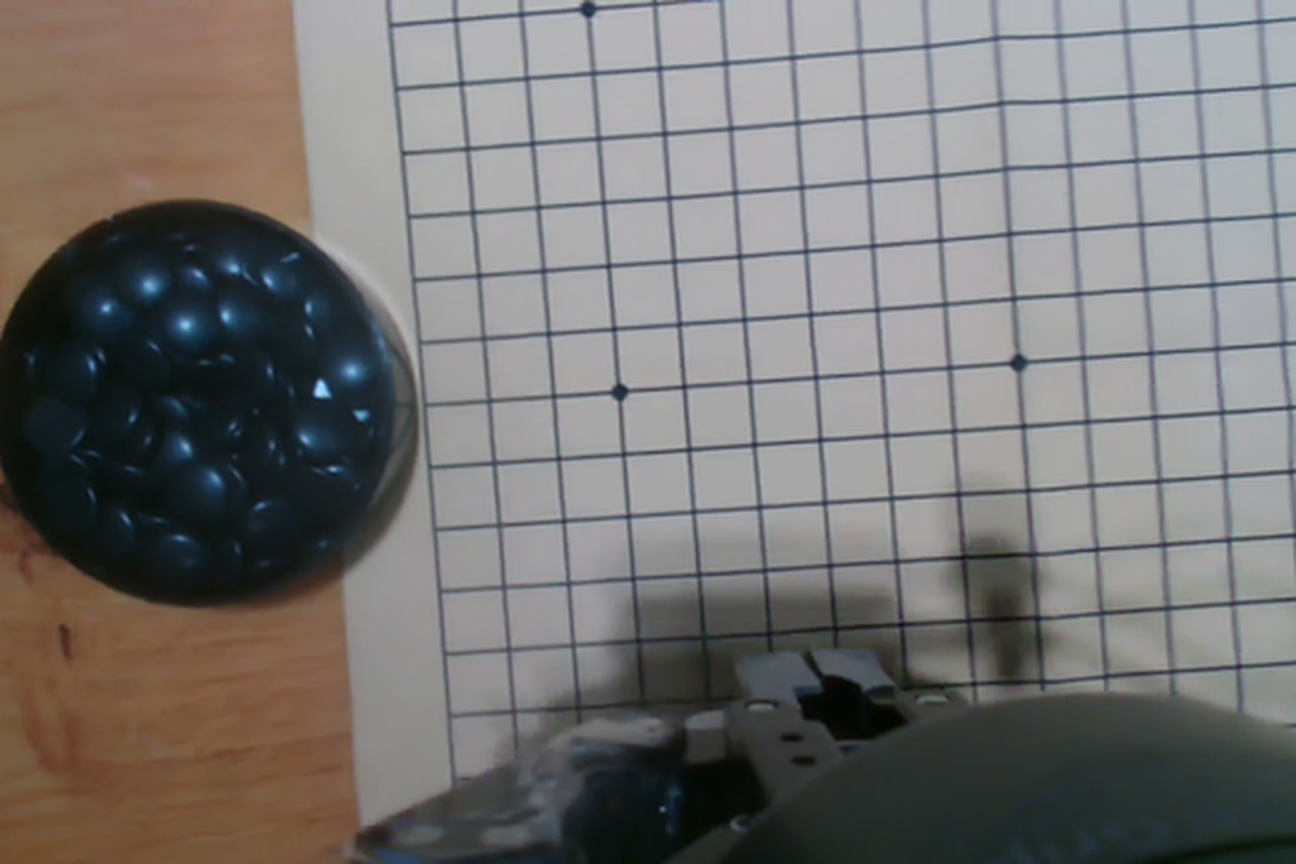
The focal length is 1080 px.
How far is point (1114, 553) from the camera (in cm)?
38.9
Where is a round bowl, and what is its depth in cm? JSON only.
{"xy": [198, 402], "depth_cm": 36.1}
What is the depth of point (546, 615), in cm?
39.5
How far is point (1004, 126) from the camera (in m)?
0.39
